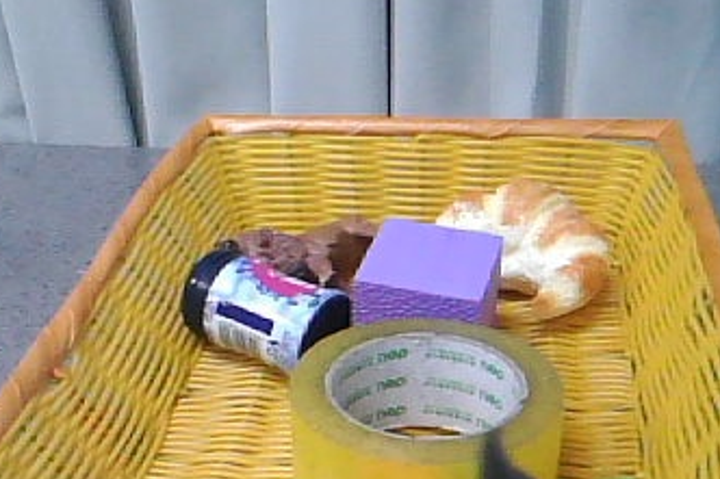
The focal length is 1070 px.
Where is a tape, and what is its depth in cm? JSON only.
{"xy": [397, 402], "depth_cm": 48.3}
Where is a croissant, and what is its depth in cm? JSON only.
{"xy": [554, 243], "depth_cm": 55.1}
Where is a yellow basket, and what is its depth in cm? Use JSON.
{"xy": [120, 402], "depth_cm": 48.0}
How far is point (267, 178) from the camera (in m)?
0.646
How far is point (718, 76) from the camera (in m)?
0.729
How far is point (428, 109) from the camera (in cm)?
76.6
